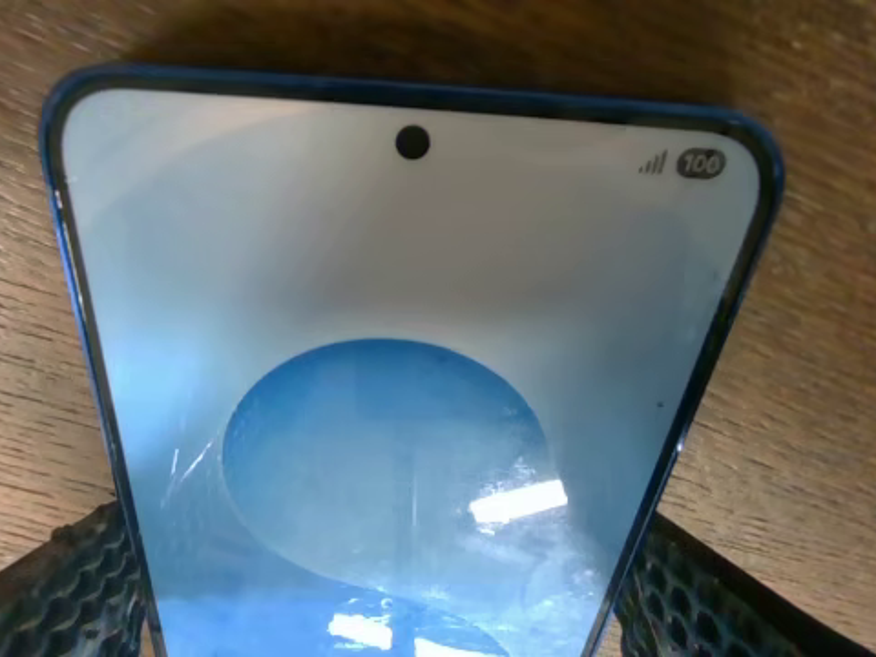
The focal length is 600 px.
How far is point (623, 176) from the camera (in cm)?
5.9
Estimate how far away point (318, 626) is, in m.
0.089
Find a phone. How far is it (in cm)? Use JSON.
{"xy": [406, 274], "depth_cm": 6.3}
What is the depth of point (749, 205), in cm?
6.1
